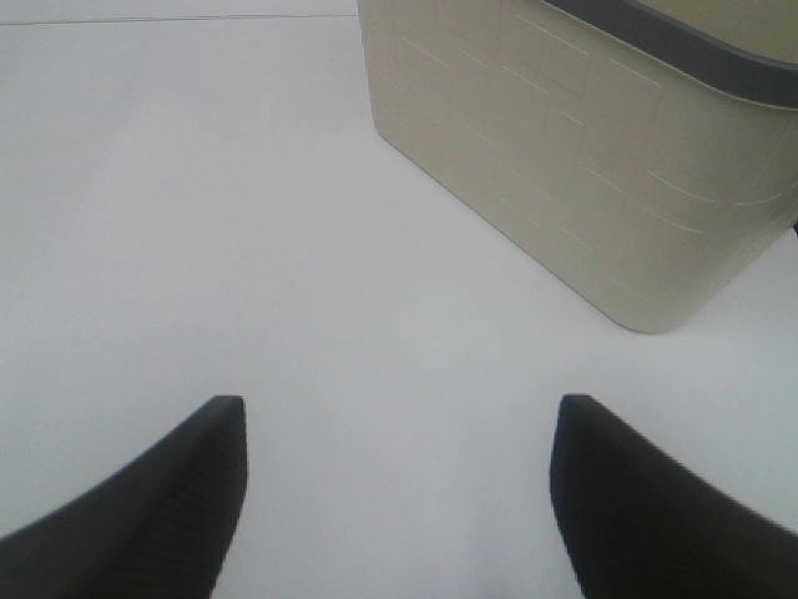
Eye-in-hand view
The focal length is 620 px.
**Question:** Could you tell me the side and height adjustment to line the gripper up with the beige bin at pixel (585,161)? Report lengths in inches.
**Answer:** right by 4, up by 0

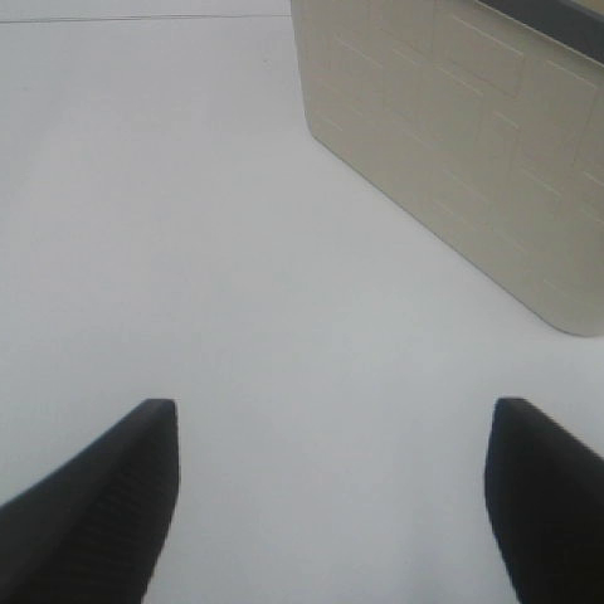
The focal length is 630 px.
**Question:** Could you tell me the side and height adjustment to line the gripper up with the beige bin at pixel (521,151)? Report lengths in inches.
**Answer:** right by 4, up by 1

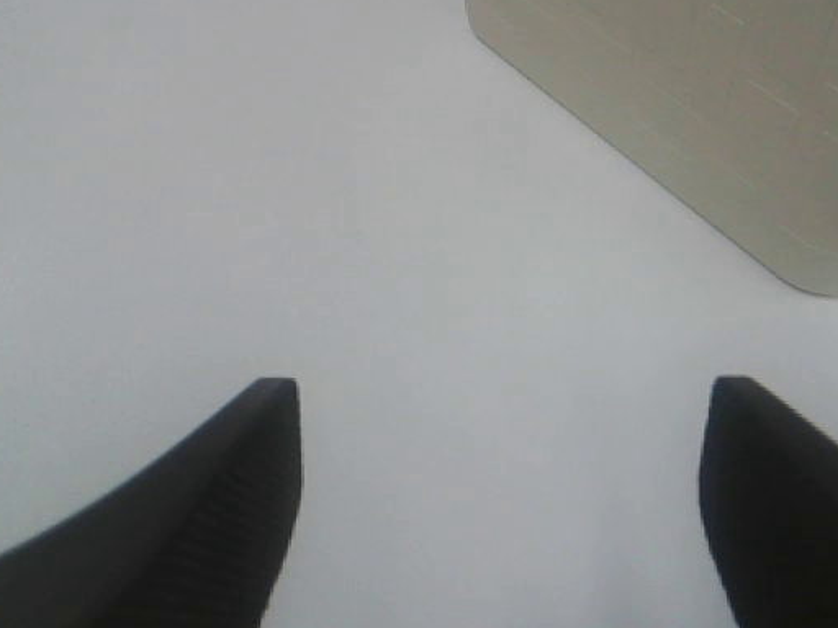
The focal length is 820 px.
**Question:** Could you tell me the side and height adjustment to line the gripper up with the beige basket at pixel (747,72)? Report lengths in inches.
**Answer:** right by 4, up by 0

